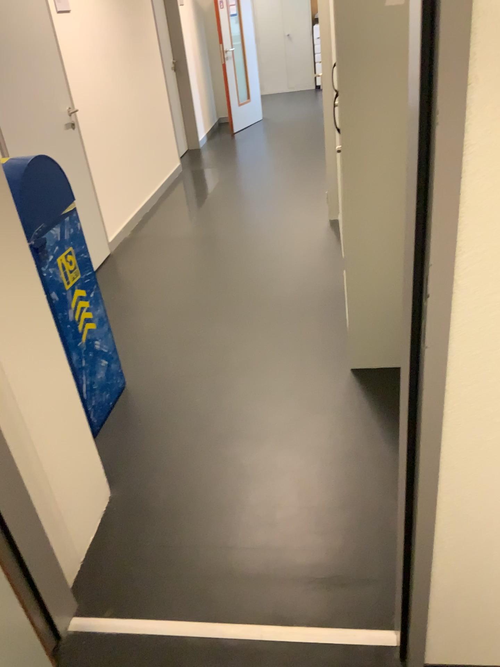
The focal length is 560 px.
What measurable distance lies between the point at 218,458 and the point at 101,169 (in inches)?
108

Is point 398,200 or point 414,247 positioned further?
point 398,200

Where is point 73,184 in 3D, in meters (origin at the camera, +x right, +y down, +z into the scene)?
(-1.15, -0.92, 3.63)

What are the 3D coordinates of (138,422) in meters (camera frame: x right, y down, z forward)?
(-0.46, 0.40, 2.33)

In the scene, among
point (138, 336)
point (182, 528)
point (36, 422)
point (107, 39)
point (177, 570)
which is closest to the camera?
point (36, 422)

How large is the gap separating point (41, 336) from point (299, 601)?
3.38 ft

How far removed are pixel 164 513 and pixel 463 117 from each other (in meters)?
1.57

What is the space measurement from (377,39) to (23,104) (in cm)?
204

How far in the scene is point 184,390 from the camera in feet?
8.19

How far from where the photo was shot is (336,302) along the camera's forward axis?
3066 mm

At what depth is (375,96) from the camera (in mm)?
1918

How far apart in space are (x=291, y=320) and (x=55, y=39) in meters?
2.23

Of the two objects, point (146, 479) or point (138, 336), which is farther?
point (138, 336)

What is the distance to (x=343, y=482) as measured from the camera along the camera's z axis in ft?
6.26

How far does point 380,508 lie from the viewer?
1784 millimetres

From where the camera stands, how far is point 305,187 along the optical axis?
4996mm

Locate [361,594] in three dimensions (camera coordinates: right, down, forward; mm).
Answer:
(314, 742, 1543)

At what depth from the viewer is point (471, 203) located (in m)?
0.78

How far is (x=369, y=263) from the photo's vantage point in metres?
2.23

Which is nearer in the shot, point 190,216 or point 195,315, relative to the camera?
point 195,315

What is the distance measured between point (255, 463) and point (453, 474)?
3.61 feet

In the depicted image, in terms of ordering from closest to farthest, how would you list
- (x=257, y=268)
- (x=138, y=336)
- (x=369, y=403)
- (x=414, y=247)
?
(x=414, y=247) < (x=369, y=403) < (x=138, y=336) < (x=257, y=268)

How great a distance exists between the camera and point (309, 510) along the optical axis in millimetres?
1815
